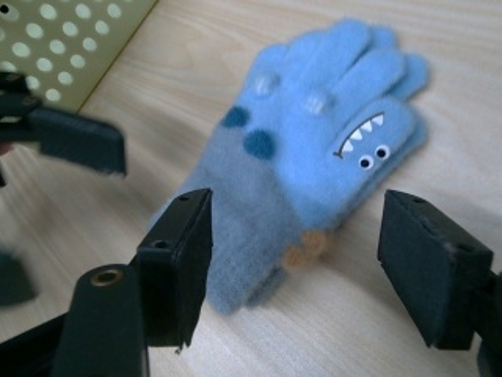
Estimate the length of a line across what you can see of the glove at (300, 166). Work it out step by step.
True size ≈ 7.4 cm
Endpoints: (234, 105), (351, 213)
Size in pixels = √((351 - 234)² + (213 - 105)²) = 159 px
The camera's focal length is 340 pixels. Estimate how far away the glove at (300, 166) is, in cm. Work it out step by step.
Distance = focal length × true size / size in pixels = 340 × 7.4 / 159 = 15.8 cm
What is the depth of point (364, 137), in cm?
13.7
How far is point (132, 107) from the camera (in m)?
0.237
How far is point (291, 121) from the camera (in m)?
0.153
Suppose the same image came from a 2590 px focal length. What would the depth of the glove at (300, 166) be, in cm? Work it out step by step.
Distance = focal length × true size / size in pixels = 2590 × 7.4 / 159 = 120.5 cm
